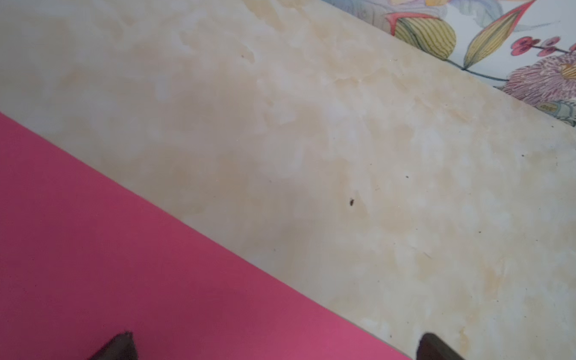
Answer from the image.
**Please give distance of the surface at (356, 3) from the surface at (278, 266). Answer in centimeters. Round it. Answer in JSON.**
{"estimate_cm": 16}

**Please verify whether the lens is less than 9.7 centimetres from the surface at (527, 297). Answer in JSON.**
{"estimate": false}

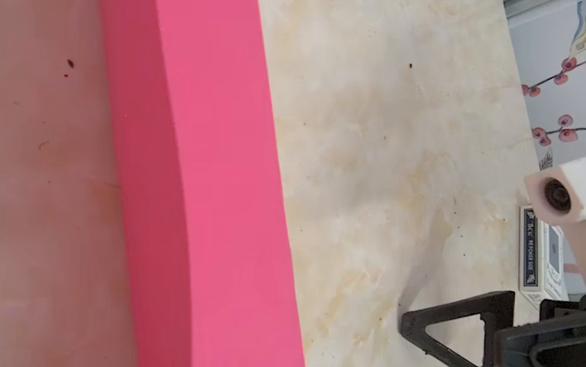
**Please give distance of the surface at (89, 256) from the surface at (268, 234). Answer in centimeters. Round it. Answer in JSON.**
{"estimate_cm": 10}

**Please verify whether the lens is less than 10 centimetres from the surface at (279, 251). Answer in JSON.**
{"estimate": false}

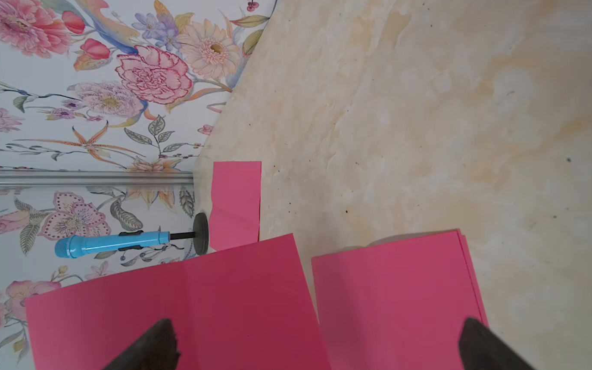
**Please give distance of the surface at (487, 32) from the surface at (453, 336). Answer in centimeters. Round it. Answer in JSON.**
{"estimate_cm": 21}

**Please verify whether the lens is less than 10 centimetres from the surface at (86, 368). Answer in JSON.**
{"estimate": false}

